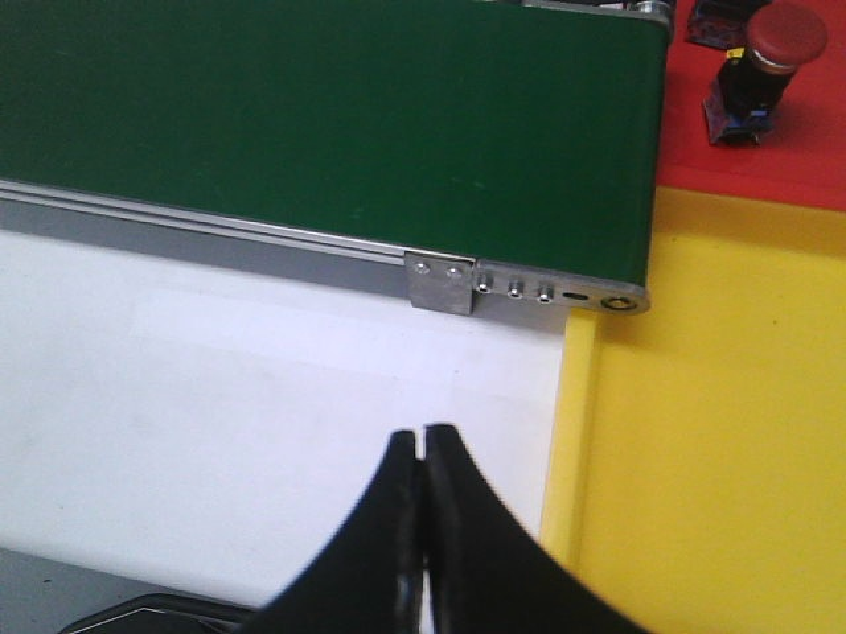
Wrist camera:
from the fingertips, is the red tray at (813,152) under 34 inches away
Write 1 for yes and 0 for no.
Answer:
1
